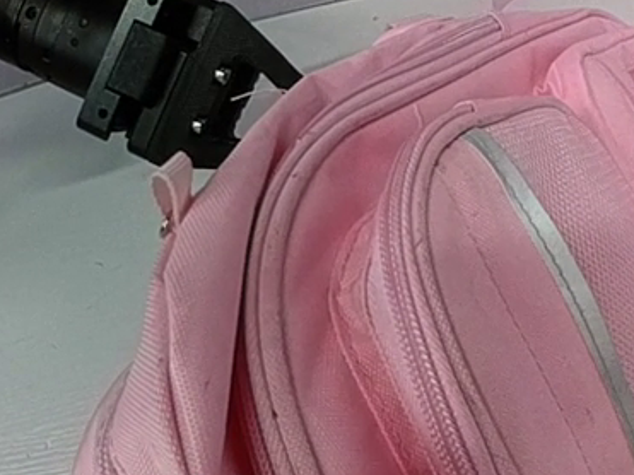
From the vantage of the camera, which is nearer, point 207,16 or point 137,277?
point 207,16

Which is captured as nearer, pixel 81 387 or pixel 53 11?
pixel 53 11

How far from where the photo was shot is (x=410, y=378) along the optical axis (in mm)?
151

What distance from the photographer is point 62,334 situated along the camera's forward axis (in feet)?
1.052

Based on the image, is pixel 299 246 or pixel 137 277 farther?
pixel 137 277

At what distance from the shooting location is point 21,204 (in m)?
0.365

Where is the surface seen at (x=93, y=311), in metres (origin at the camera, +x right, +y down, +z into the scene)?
(-0.131, 0.045, 0.328)

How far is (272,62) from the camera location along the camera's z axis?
21.7 cm

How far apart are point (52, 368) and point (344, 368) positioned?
226 mm

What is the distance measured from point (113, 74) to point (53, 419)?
0.202 m

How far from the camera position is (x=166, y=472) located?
0.099 meters

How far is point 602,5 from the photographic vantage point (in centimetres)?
48.4

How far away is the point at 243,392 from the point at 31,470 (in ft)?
0.721

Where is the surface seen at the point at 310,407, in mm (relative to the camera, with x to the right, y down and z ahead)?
(-1, 41, 139)

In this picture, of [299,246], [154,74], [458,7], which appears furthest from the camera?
[458,7]

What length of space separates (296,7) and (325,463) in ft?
1.390

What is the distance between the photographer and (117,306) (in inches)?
13.04

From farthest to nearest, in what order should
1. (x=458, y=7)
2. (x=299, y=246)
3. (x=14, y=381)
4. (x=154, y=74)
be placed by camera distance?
(x=458, y=7) → (x=14, y=381) → (x=154, y=74) → (x=299, y=246)

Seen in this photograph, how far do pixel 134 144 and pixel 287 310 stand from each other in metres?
0.104

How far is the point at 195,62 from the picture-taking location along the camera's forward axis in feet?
0.678

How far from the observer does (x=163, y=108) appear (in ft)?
0.690

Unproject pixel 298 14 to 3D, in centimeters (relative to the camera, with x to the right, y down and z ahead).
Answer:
(-1.2, -18.4, 46.4)

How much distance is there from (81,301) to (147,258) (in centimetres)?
4.9
